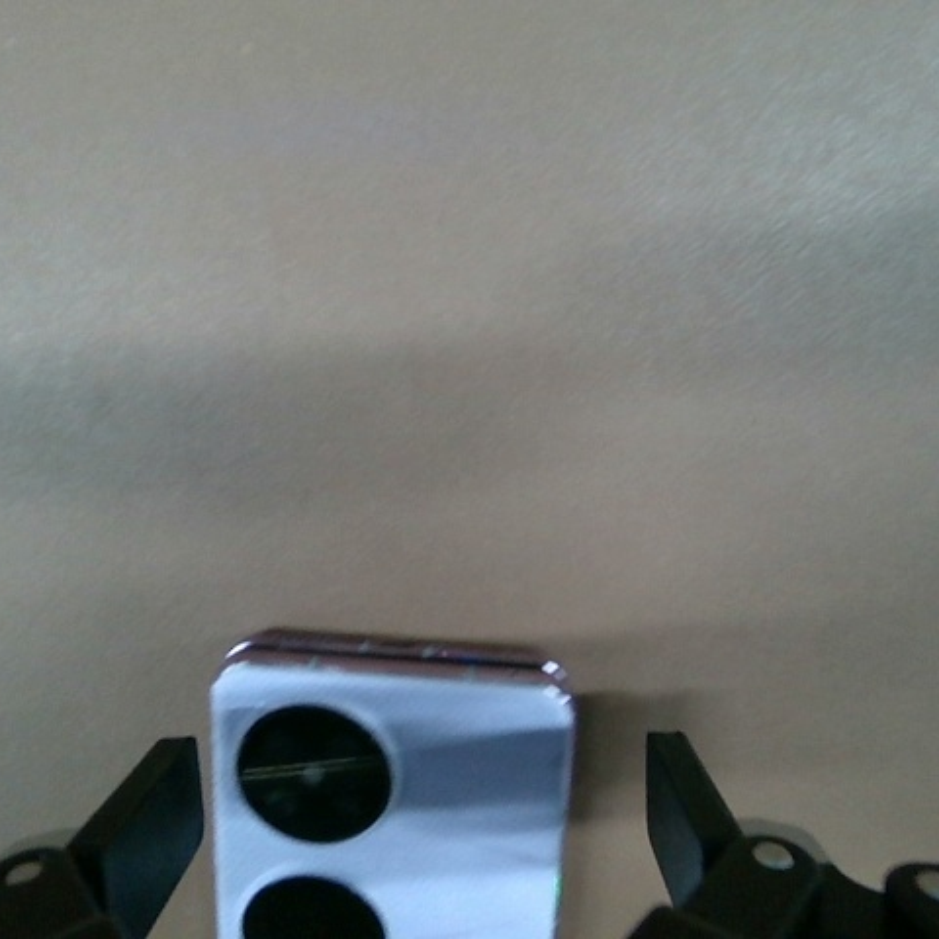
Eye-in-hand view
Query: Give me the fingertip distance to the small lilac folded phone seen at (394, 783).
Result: About 1.1 centimetres from the small lilac folded phone seen at (394, 783).
